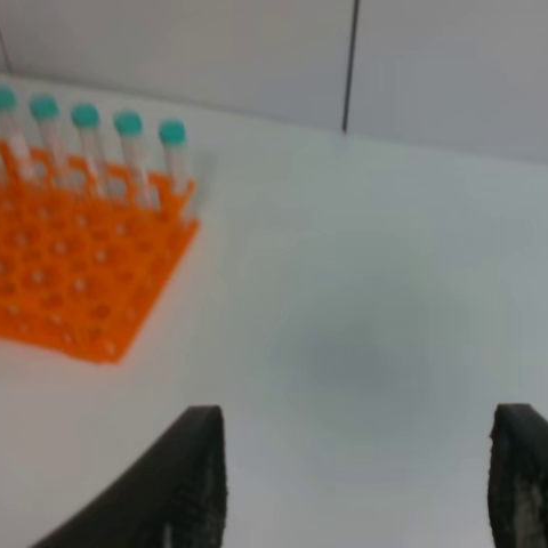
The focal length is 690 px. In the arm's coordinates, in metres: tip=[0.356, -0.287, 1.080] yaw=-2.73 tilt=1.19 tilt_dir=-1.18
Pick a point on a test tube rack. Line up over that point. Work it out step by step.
Test tube rack: at (62, 274)
Where the gripper would land: below the picture
Offset right in the picture ≈ -0.179 m
Offset up in the picture ≈ 0.308 m
Picture right, in the arm's axes = (cos(yaw), sin(yaw)) = (cos(-2.73), sin(-2.73)) = (-0.916, -0.400)
Picture up, in the arm's axes = (-sin(yaw), cos(yaw)) = (0.400, -0.916)
Move = offset right * picture right + offset up * picture up = -0.179 * (-0.916, -0.400) + 0.308 * (0.400, -0.916) = (0.287, -0.211) m
Goal = tip + move = (0.356, -0.287) + (0.287, -0.211) = (0.643, -0.498) m
Length of the move = sqrt(0.287^2 + (-0.211)^2) = 0.356 m
Lined up before the move (within 0.02 m)? 0.356 >= 0.02, so no
